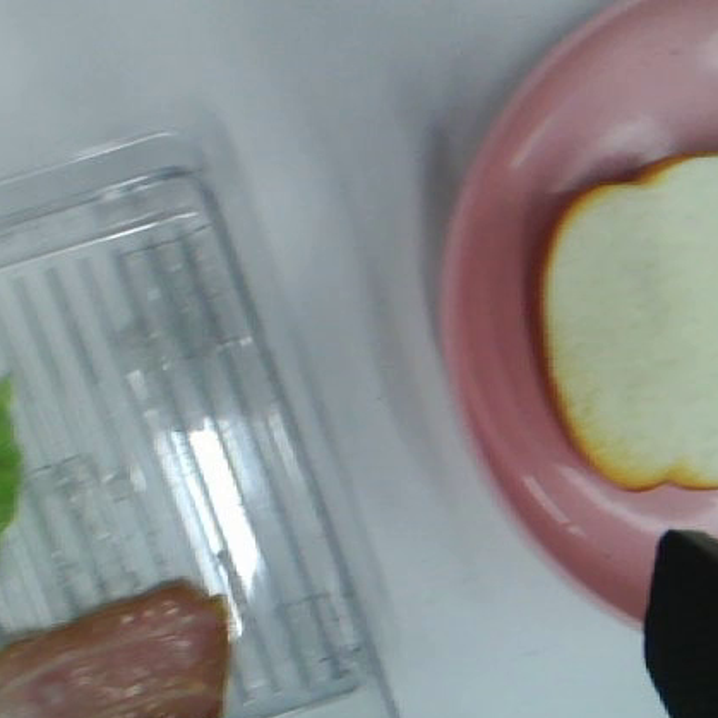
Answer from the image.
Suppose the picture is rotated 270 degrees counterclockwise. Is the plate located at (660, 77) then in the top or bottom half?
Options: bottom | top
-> bottom
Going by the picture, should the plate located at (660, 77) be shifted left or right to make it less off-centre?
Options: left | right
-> left
